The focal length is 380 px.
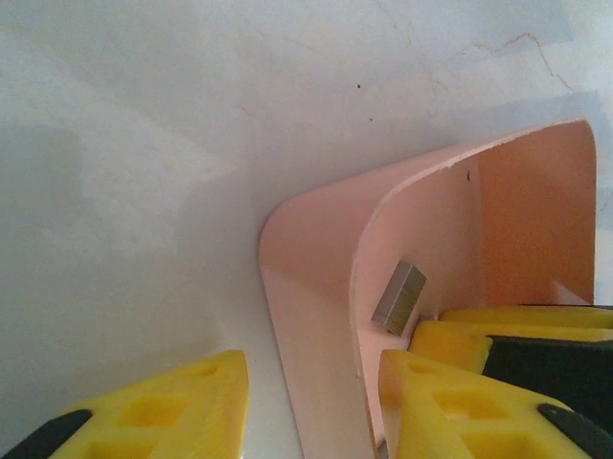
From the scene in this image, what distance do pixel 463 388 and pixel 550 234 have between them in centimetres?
11.0

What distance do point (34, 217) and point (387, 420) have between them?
86mm

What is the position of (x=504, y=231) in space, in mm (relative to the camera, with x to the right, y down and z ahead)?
(86, 1, 163)

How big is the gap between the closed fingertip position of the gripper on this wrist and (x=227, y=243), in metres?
0.038

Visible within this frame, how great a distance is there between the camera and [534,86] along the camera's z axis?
0.649ft

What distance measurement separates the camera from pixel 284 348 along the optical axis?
0.335ft

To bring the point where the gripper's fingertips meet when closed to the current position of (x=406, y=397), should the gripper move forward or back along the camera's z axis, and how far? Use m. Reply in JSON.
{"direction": "back", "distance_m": 0.025}

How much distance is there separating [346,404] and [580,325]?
0.324ft

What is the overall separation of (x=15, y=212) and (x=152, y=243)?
2.6 centimetres

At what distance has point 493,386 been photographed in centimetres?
7.0

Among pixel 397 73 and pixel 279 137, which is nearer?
pixel 279 137

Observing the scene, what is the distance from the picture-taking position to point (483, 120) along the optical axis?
169 millimetres

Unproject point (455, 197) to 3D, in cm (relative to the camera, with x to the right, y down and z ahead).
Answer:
(6.2, -1.3, 15.7)

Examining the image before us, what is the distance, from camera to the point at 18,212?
2.76 inches

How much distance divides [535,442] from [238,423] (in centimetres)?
6.0

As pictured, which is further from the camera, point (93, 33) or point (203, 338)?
point (203, 338)

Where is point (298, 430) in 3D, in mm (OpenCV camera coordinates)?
(-3, 62, 115)

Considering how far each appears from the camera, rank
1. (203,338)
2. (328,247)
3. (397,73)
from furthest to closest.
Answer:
(397,73) → (203,338) → (328,247)

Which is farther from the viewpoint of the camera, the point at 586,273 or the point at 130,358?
the point at 586,273

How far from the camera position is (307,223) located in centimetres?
8.3

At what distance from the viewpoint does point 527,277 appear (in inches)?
6.40

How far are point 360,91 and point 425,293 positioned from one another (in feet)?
0.271

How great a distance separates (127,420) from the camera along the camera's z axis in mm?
65

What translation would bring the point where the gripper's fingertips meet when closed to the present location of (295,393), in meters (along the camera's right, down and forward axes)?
(-0.005, 0.011, 0.012)

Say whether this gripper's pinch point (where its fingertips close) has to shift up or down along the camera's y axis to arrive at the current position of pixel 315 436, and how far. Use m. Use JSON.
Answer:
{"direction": "down", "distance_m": 0.022}

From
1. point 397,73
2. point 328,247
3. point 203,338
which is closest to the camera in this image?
point 328,247

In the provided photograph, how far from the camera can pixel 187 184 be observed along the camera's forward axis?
89mm
